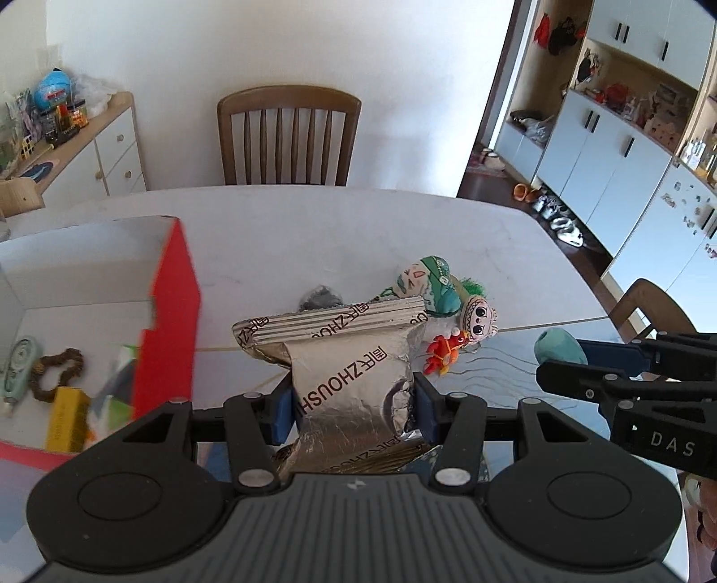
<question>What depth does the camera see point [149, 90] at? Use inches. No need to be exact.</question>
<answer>Depth: 31in.</answer>
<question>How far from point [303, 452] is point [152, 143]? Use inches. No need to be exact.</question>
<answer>~48in</answer>
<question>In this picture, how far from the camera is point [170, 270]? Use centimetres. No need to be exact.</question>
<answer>Approximately 23cm.</answer>
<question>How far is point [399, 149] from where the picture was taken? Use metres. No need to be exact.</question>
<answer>1.17m or so.</answer>
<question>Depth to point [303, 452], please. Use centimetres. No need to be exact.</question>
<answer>Somewhere near 12cm.</answer>
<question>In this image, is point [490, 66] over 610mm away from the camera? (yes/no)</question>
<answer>Yes.</answer>
